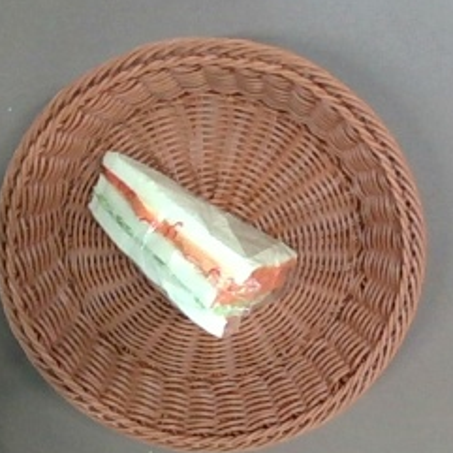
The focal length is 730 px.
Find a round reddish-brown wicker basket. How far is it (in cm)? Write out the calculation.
Location: (249, 124)
Endpoints: (210, 38), (210, 450)
Size in the image = 450 − 38 = 412 px
Actual size ≈ 28.7 cm
Distance = focal length × actual size ÷ size in the image = 730 × 28.7 ÷ 412 = 50.9 cm
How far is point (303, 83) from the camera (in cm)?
47.9
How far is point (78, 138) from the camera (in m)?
0.50
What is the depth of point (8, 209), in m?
0.49
